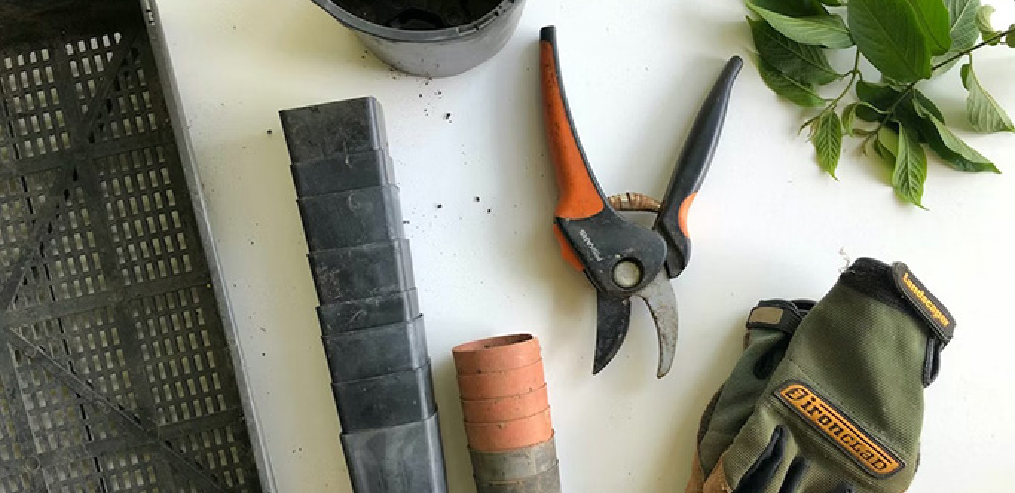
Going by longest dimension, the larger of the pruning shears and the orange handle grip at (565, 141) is the pruning shears.
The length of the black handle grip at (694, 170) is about 131 mm.
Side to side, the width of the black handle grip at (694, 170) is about 18 mm.
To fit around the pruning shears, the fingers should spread 77 mm.
